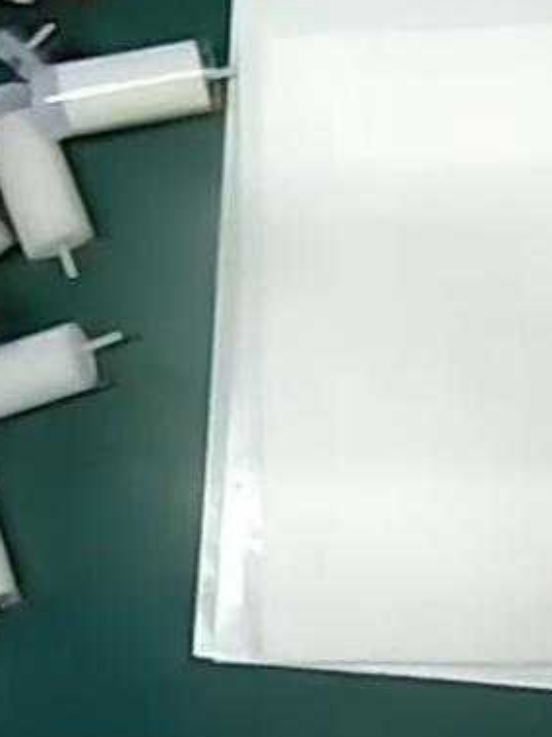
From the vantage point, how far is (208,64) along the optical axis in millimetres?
351

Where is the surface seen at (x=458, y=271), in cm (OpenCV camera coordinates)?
(5.2, -2.8, 34.4)

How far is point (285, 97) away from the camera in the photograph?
1.140 feet

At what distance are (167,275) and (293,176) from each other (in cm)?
4.7

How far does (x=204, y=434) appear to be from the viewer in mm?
347

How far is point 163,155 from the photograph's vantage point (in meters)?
0.36

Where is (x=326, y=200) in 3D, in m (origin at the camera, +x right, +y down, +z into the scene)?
(0.015, -0.049, 0.347)

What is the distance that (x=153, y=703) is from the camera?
341mm

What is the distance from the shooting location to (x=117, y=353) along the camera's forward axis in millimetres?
355

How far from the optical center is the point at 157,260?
356 mm

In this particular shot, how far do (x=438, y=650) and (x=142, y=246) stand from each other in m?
0.14

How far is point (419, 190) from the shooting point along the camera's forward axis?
1.136ft

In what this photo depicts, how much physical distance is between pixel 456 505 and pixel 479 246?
75 millimetres

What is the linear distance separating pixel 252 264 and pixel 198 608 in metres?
0.10

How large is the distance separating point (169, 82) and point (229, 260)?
53 millimetres

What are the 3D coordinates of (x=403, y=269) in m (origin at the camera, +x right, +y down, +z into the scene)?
(0.037, -0.029, 0.346)

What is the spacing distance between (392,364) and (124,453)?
8.1 cm

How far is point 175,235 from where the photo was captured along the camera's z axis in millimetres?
354
